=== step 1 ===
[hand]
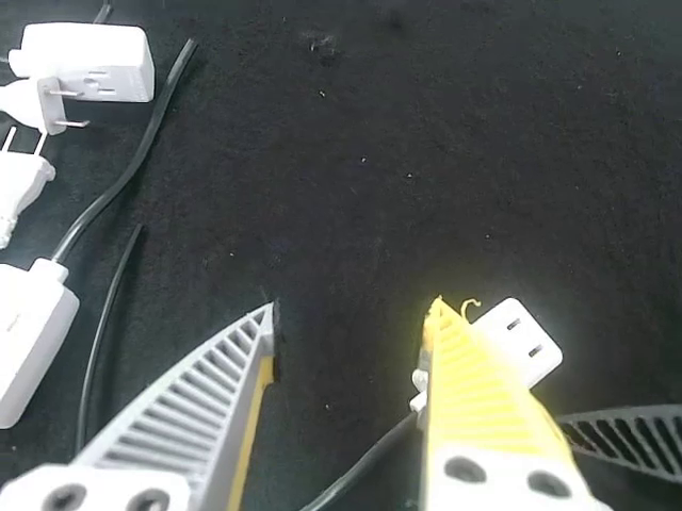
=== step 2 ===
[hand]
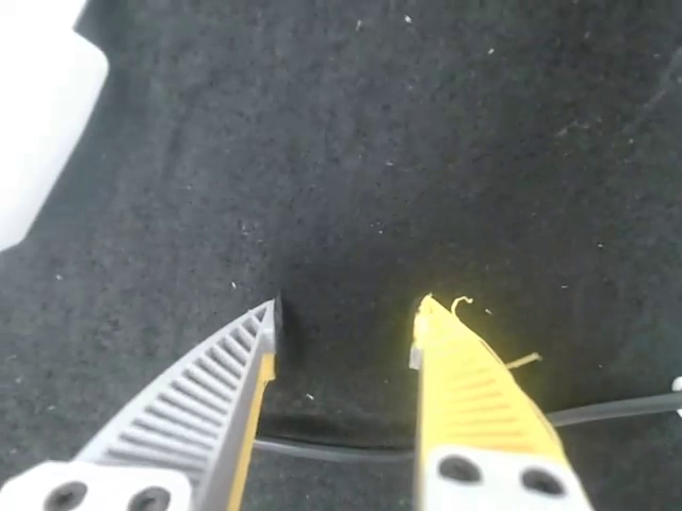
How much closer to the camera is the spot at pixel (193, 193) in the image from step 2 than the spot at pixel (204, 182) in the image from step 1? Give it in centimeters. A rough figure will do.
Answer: 11 centimeters
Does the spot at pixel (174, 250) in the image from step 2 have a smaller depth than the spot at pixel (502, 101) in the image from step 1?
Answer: yes
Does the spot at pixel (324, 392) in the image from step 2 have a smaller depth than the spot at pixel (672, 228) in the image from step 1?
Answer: yes
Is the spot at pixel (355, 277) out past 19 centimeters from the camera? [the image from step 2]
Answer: no
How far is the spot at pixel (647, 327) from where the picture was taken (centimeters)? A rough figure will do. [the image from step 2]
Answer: 12 centimeters
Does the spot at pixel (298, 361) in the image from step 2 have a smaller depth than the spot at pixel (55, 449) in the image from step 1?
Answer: yes
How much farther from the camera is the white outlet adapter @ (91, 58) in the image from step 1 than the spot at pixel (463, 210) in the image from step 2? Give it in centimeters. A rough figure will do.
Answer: 9 centimeters
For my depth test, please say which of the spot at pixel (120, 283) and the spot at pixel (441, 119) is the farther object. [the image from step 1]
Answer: the spot at pixel (441, 119)
